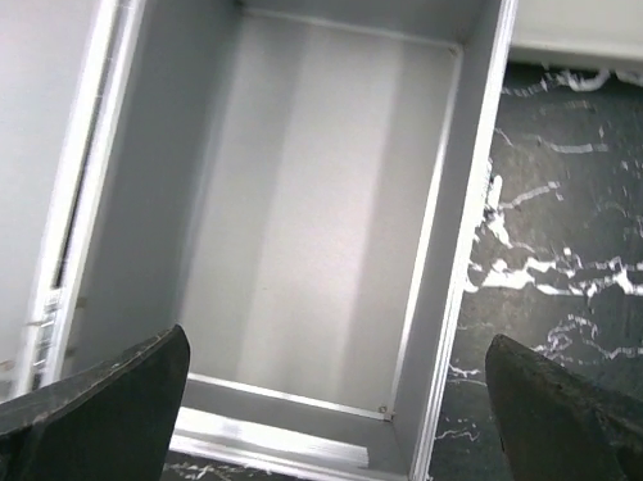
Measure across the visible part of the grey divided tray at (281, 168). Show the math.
Actual size ≈ 16.6 cm
Opposite edges: (71, 153), (472, 237)
Size in pixels = √((472 - 71)² + (237 - 153)²) = 410 px
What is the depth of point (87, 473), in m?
0.09
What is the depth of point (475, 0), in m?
0.27
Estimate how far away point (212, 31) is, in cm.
29.1
